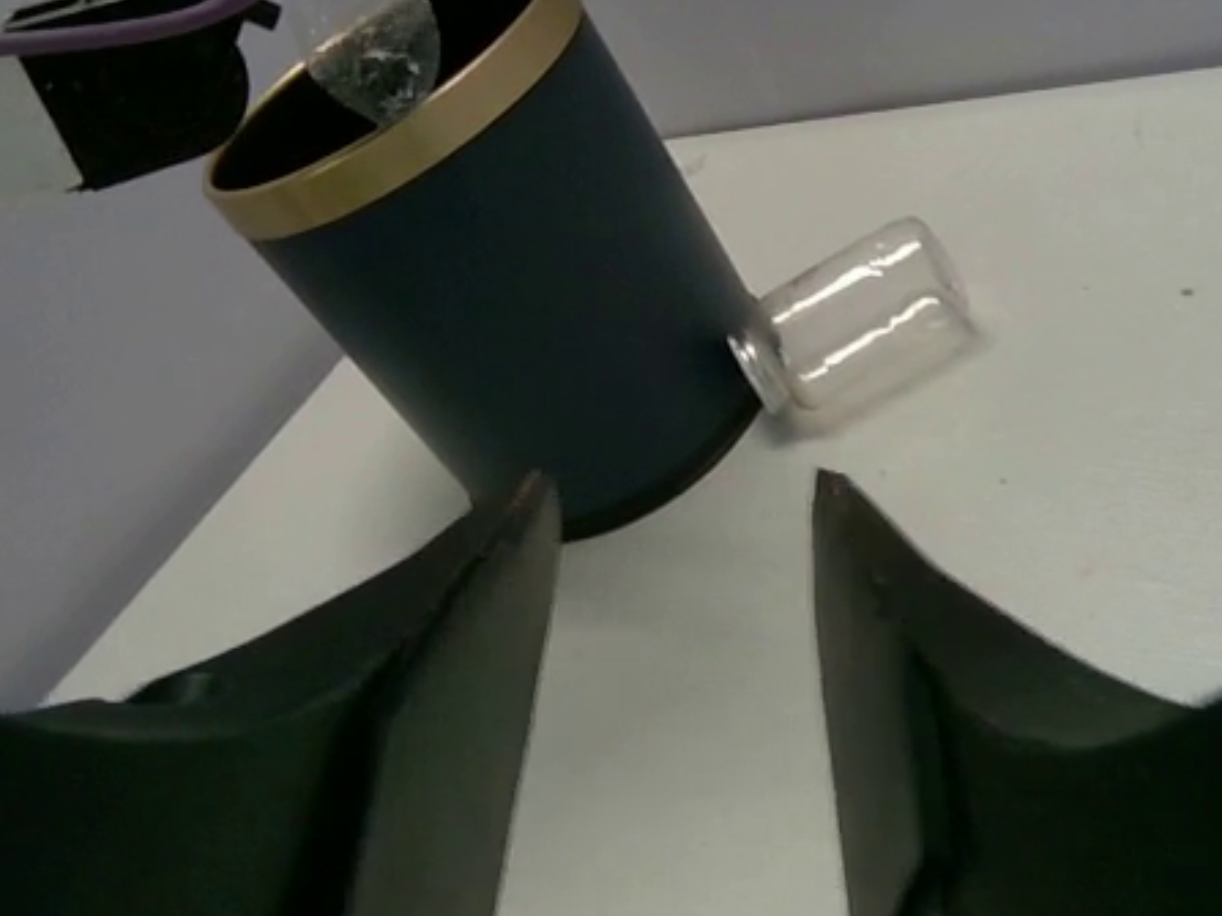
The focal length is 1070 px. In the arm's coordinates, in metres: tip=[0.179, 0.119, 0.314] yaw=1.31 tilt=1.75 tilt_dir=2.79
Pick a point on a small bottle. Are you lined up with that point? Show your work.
Small bottle: at (359, 9)
Going straight down, the gripper lands: below the picture
Offset right in the picture: about -0.157 m
Offset up in the picture: about 0.331 m
Picture right, in the arm's axes = (cos(yaw), sin(yaw)) = (cos(1.31), sin(1.31)) = (0.258, 0.966)
Picture up, in the arm's axes = (-sin(yaw), cos(yaw)) = (-0.966, 0.258)
Move = offset right * picture right + offset up * picture up = -0.157 * (0.258, 0.966) + 0.331 * (-0.966, 0.258) = (-0.360, -0.066) m
New position = tip + move = (0.179, 0.119) + (-0.360, -0.066) = (-0.181, 0.053) m
Length of the move = sqrt((-0.360)^2 + (-0.066)^2) = 0.366 m
Lined up (within 0.02 m)? 0.366 >= 0.02, so no
